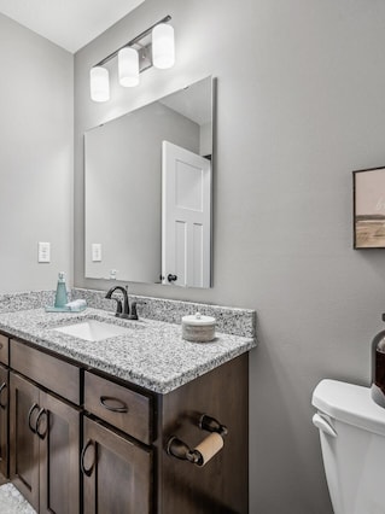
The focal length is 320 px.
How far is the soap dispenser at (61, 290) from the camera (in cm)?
188.8
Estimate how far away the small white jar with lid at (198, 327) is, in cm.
124.4
